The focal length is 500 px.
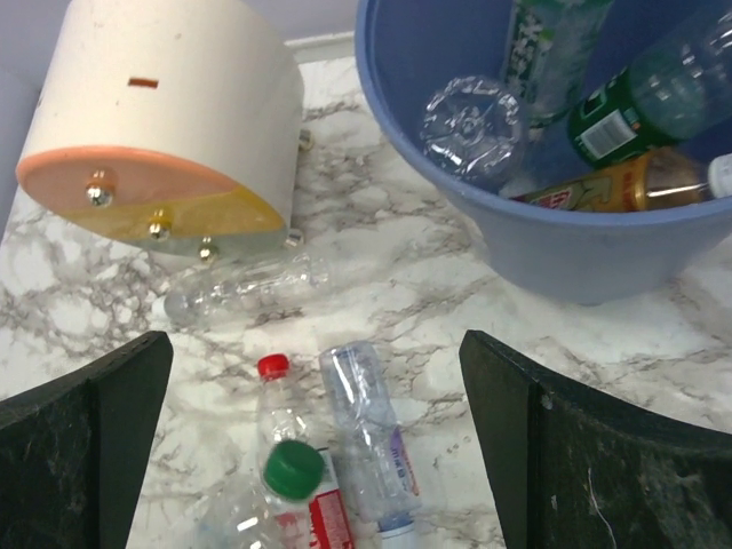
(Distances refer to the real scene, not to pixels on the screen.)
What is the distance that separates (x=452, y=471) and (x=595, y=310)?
0.191m

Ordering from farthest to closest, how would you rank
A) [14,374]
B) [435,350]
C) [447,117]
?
[14,374]
[435,350]
[447,117]

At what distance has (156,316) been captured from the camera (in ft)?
1.821

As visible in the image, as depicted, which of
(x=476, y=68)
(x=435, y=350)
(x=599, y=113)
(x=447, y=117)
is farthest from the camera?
(x=435, y=350)

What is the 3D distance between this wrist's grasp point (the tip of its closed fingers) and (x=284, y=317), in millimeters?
404

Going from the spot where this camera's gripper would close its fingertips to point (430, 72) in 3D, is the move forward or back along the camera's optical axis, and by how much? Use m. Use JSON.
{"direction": "forward", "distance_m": 0.192}

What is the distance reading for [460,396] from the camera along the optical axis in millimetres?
465

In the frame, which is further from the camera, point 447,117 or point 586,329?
point 586,329

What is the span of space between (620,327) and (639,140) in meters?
0.174

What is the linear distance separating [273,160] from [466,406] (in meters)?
0.285

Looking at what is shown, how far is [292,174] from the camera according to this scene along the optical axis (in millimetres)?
492

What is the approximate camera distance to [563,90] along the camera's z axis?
0.363m

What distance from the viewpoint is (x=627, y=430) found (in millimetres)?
76

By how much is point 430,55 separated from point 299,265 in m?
0.285

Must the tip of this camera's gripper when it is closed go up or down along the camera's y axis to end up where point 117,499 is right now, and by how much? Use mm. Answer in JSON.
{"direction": "down", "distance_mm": 32}

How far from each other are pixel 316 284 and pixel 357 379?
0.409ft

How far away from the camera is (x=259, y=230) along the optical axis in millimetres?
473

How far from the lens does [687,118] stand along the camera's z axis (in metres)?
0.313

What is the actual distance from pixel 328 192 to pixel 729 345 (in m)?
0.399

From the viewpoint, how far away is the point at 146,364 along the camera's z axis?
126 millimetres

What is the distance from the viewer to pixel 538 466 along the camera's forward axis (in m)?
0.098

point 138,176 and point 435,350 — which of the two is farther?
point 435,350

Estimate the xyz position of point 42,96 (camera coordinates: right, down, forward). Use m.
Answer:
(-0.272, -0.150, 0.397)

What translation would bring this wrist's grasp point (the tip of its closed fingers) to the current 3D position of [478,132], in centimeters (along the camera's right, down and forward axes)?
(7.7, -9.7, 12.6)

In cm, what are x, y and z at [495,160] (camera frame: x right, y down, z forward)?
(7.0, -6.2, 27.6)

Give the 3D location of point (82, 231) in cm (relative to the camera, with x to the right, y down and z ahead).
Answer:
(-40.8, -6.2, 68.7)

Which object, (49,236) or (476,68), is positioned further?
(49,236)
